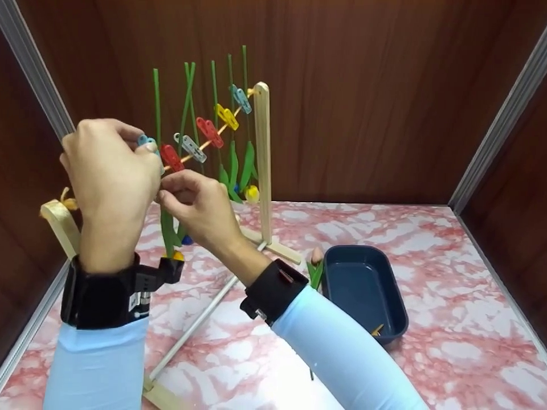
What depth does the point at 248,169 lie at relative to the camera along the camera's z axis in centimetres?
61.8

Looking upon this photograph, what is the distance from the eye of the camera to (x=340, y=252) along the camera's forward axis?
776 mm

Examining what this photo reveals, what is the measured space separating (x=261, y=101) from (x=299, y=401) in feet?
1.86

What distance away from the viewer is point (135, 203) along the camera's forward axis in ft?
0.92

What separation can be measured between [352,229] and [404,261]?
0.572 ft

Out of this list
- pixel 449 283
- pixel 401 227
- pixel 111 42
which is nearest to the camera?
pixel 111 42

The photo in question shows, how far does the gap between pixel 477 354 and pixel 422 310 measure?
0.439 feet

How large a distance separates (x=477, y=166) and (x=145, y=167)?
0.97m

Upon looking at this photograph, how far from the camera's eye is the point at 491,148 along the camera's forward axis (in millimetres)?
859

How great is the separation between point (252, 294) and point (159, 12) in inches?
25.09

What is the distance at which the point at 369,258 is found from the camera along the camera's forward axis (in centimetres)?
75.7

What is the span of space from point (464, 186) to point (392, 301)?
51.8cm

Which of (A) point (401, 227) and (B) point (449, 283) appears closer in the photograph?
(B) point (449, 283)

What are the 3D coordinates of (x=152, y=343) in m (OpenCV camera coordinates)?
(-0.256, 0.294, 0.649)

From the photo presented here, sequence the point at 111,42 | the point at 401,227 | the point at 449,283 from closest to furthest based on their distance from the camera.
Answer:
the point at 111,42, the point at 449,283, the point at 401,227

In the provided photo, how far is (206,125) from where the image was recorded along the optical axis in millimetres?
455

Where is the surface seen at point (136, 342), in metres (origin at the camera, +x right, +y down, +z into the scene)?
(-0.135, 0.136, 0.302)

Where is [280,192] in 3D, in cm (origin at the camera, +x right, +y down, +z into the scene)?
(2.5, -4.1, 101.7)

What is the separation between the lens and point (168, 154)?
40.6 cm

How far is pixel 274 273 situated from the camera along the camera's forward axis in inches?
14.26

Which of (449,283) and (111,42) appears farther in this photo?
(449,283)

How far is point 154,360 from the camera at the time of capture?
0.62 metres
